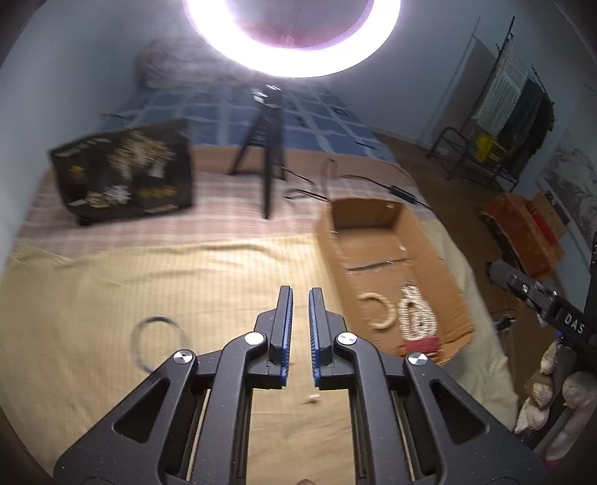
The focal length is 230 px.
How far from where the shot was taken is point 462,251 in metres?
1.014

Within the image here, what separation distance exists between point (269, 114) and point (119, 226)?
286 millimetres

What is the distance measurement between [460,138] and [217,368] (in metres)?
2.348

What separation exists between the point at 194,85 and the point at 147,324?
980 millimetres

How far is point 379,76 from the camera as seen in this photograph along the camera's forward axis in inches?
52.85

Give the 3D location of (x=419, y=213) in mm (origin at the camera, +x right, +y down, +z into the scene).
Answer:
(282, -51, 485)

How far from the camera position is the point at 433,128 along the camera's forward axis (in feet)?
5.757

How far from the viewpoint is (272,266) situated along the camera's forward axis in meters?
0.307

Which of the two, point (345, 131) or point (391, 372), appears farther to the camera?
point (345, 131)

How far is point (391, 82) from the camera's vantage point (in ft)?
4.545

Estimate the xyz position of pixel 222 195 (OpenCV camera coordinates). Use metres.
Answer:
(-0.129, -0.069, 0.376)

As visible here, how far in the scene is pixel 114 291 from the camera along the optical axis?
21.9 centimetres

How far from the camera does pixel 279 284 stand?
0.294m

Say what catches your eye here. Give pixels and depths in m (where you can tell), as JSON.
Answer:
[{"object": "tripod", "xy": [267, 149], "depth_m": 0.322}, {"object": "red watch strap", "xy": [419, 344], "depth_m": 0.217}, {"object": "cream bead bracelet", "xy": [380, 313]}, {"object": "pearl necklace", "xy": [416, 315]}, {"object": "open cardboard box", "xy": [421, 231], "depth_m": 0.347}, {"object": "black printed bag", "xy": [124, 173], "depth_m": 0.248}]

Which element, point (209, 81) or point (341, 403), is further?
point (209, 81)

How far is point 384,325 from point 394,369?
23.8 centimetres

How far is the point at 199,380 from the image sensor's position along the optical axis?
0.061 metres

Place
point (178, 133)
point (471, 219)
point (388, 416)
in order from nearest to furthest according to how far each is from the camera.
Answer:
1. point (388, 416)
2. point (178, 133)
3. point (471, 219)
